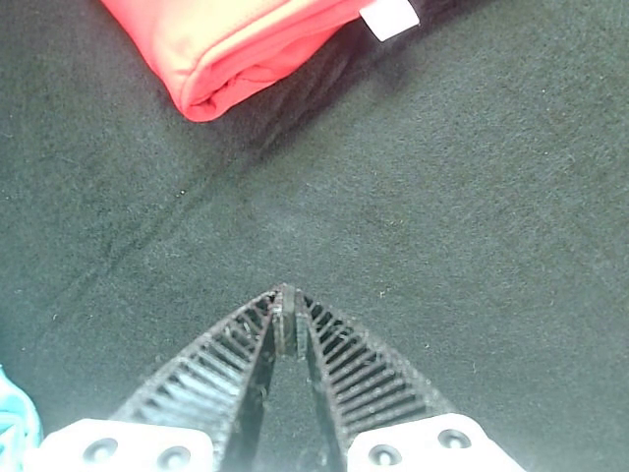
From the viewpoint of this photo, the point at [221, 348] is 4.0 in away.
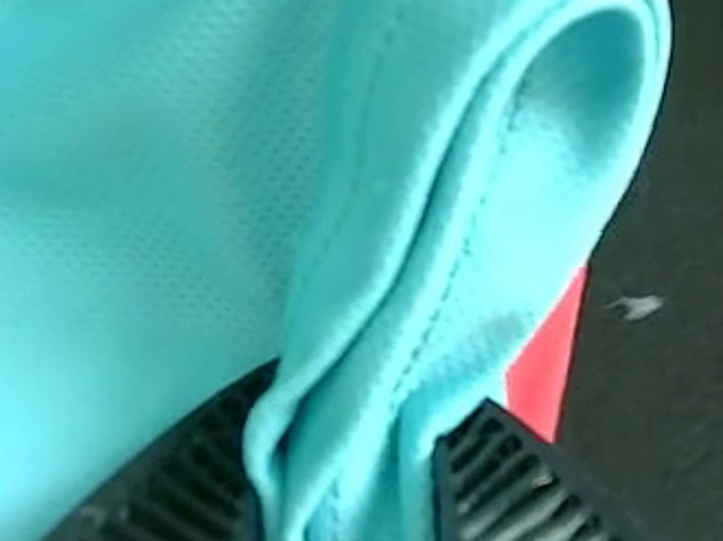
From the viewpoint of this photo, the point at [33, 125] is 5.3 in away.
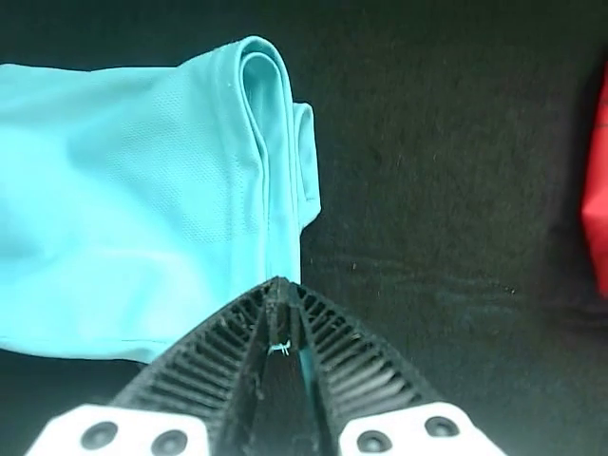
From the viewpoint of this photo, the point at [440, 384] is 7.9 in away.
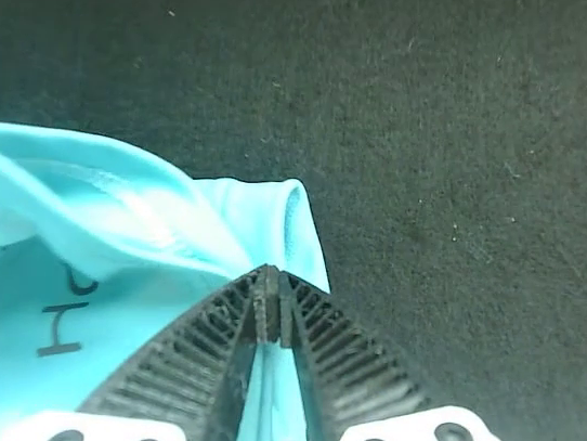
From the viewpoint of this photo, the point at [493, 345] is 5.8 in away.
